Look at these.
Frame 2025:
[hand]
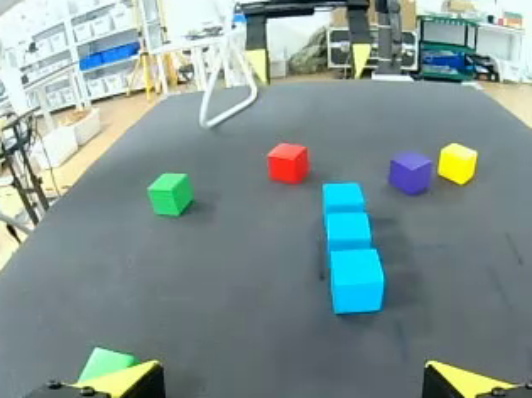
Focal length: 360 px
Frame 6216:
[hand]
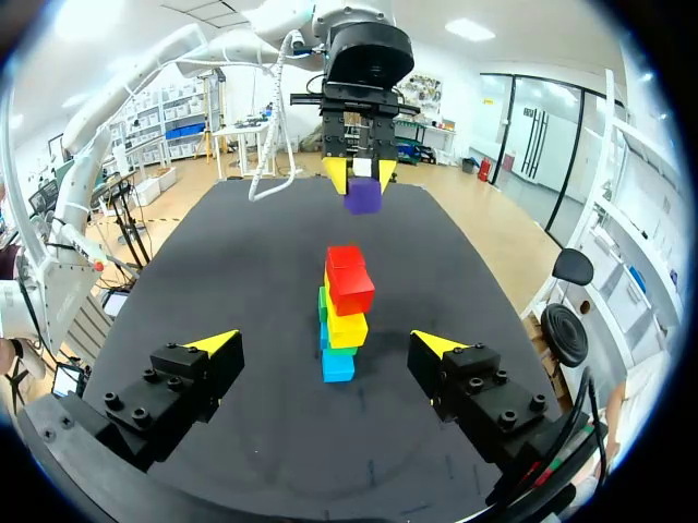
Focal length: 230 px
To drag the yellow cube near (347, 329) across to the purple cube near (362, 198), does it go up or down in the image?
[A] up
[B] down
A
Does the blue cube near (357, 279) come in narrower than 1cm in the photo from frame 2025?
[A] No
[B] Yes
A
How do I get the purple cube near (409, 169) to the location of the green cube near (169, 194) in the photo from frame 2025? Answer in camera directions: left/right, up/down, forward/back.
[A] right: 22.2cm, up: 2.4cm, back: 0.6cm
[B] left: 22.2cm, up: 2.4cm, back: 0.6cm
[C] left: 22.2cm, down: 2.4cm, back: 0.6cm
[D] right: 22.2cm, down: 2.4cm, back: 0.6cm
C
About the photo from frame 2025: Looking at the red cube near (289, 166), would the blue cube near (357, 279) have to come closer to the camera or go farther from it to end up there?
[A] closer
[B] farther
B
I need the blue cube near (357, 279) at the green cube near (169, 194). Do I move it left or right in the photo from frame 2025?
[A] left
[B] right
A
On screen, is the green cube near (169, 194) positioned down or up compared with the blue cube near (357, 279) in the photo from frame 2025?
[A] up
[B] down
A
